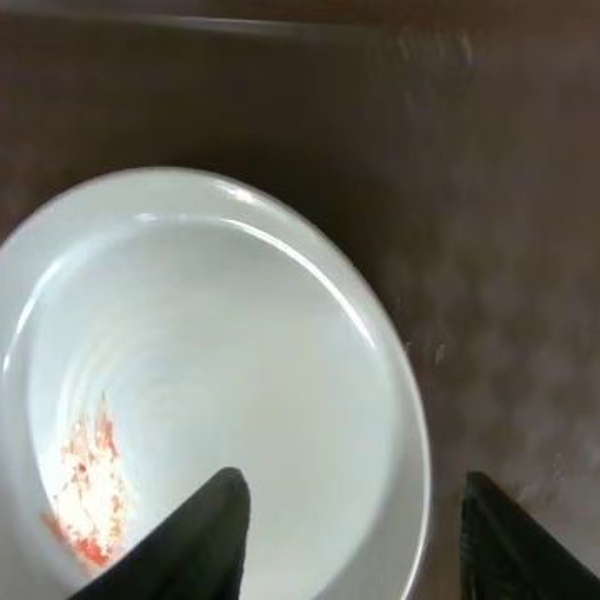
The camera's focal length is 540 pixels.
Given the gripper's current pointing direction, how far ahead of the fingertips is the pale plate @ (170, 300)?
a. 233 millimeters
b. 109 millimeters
b
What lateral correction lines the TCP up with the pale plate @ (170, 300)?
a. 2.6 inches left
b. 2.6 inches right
a
